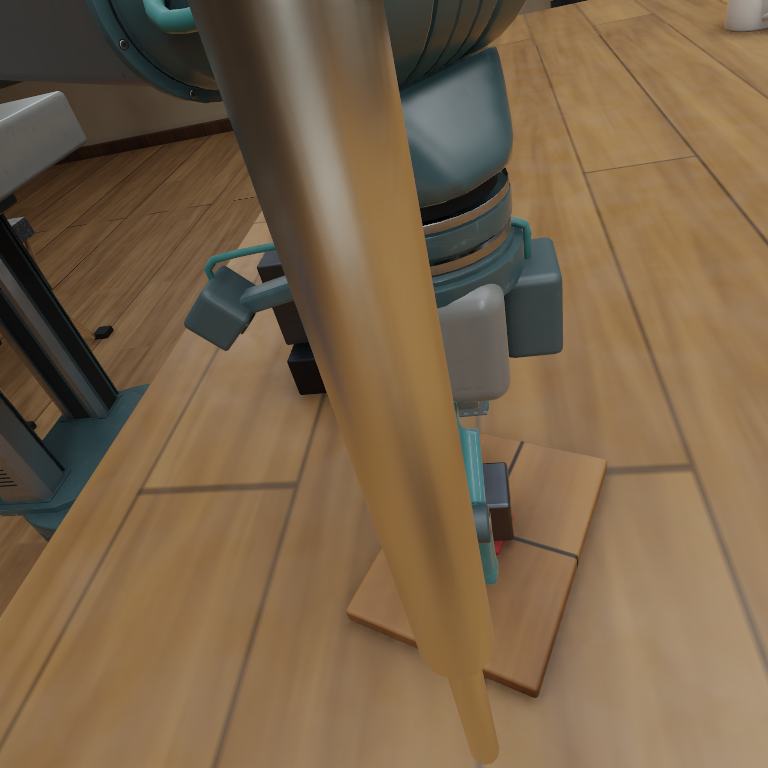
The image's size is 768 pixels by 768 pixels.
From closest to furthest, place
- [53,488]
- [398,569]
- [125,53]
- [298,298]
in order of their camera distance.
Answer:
[298,298], [398,569], [125,53], [53,488]

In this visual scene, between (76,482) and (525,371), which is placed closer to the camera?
(525,371)

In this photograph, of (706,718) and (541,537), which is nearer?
(706,718)

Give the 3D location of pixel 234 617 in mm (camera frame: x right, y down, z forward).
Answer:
(-82, 128, 317)

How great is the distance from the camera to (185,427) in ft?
1.493

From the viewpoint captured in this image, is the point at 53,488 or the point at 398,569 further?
the point at 53,488

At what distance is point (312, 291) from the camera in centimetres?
6.0

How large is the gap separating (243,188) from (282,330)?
3.014 meters

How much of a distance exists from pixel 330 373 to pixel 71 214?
4016mm

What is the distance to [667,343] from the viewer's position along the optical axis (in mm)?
414

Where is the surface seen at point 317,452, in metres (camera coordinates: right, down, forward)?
(-0.046, 0.048, 0.403)

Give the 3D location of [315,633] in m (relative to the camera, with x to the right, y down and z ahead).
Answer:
(-0.036, 0.130, 0.300)

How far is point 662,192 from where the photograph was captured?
0.588m

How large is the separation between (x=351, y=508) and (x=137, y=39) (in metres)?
0.260

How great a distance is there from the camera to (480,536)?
21.7cm

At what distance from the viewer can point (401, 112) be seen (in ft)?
0.176

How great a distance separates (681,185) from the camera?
1.940 feet

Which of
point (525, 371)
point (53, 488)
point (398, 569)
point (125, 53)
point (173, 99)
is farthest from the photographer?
point (173, 99)

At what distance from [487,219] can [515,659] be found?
0.194 m

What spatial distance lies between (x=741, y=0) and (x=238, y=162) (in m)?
3.132

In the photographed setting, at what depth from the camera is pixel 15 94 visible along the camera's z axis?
433.5 cm

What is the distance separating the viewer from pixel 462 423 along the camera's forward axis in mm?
395

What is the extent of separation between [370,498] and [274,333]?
0.467m
